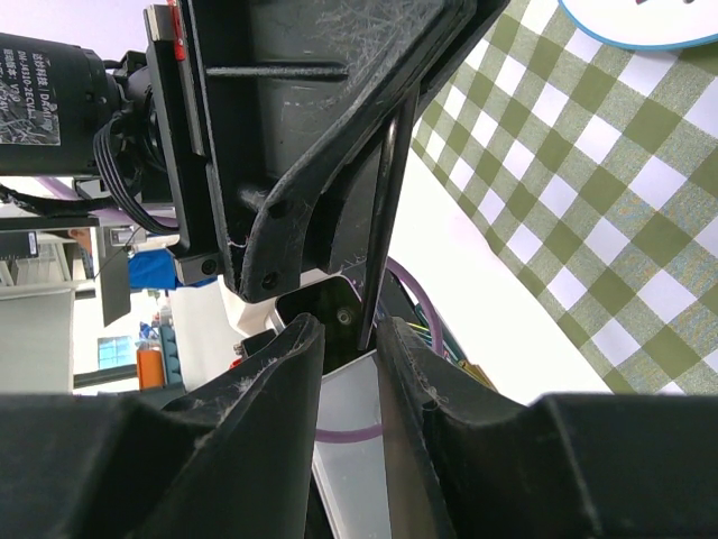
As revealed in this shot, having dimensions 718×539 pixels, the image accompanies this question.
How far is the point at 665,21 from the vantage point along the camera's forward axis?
23.9 cm

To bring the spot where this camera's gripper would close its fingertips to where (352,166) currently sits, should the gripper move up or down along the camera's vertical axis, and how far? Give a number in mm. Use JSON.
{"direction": "up", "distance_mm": 49}

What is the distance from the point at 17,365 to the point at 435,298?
3.186m

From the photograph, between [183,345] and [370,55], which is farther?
[183,345]

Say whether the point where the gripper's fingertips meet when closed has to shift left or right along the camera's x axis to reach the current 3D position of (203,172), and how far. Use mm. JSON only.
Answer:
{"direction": "left", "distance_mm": 50}

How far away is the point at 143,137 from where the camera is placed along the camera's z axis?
19.1 centimetres

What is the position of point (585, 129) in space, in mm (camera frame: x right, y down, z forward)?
(157, -93, 299)

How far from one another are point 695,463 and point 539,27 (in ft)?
1.207

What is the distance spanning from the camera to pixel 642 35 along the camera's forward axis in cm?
24.8

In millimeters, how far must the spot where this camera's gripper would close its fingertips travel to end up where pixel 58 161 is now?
136

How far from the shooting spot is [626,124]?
0.900 ft

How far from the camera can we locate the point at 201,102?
5.22 inches

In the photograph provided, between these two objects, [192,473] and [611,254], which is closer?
[192,473]

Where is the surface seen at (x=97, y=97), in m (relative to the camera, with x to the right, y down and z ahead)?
(-0.106, -0.069, 0.178)

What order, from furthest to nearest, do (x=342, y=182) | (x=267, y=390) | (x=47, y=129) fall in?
(x=47, y=129) → (x=342, y=182) → (x=267, y=390)

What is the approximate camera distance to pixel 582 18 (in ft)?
0.898

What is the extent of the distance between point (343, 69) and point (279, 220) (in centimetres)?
5.1

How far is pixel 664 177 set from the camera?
0.258 metres

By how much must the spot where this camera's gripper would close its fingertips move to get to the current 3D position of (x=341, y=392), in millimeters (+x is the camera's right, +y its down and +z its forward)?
(-22, 192, 586)

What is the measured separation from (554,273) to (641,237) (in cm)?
7.2

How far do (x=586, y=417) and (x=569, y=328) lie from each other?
0.330m

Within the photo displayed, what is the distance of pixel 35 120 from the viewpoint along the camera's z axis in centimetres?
16.6

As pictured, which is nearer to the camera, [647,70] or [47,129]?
[47,129]

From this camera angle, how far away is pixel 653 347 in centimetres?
27.4

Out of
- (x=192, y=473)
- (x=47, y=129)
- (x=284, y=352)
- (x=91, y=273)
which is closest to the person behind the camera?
(x=192, y=473)

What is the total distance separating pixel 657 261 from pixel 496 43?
8.53 inches

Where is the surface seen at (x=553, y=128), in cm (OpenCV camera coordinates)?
(14.6, -10.1, 32.2)
